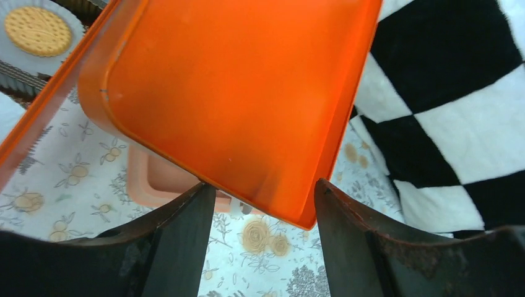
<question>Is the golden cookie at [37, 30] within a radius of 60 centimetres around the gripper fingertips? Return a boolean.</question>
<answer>True</answer>
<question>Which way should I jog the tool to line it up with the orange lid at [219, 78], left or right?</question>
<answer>Left.</answer>
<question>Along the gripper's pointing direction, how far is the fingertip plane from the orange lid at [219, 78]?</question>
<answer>0.057 metres.</answer>
